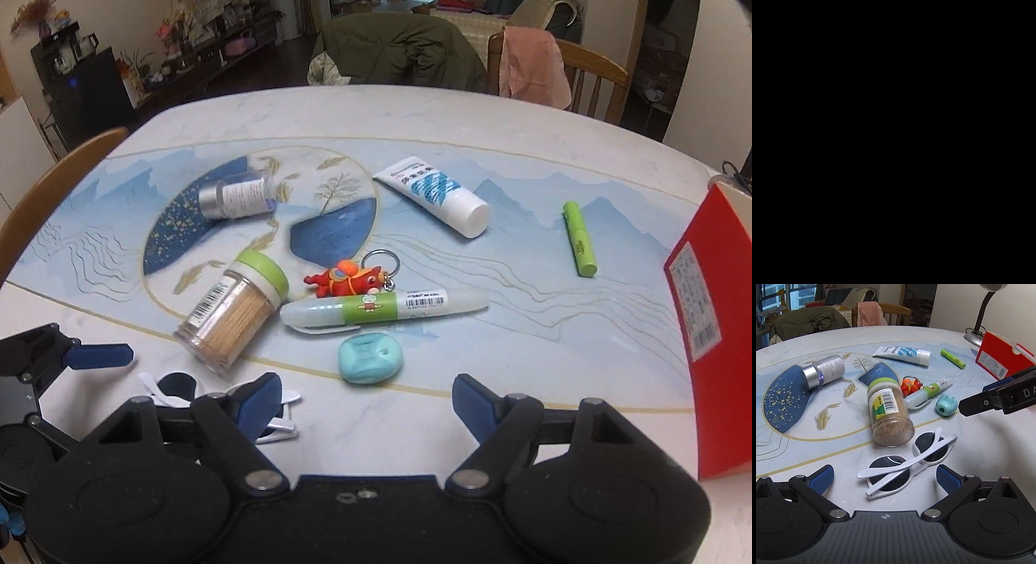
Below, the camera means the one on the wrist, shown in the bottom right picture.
Q1. Tell me the distance between the camera and the desk lamp located at (978, 325). (in cm) Round it. Digits only.
A1. 61

Q2. What depth would a depth sensor at the camera report for the red box located at (1001, 355) in cm? Round it. Digits only.
A2. 34

Q3. Can you tell me which is farther away, the green stick located at (953, 358) or the silver-capped bottle located at (824, 371)?
A3. green stick

Q4. Measure how far the white tube located at (904, 354) and the desk lamp located at (978, 325) are from each other. (in cm) Round it. Digits only.
A4. 59

Q5. Compare the table located at (973, 467) with the white tube located at (904, 354): which one is closer to the camera?
A5. table

Q6. point (788, 352) further than 61 cm from cam
A6. no

Q7. 16 cm — is the teal case located at (946, 405) closer than that to the camera?
A7. no

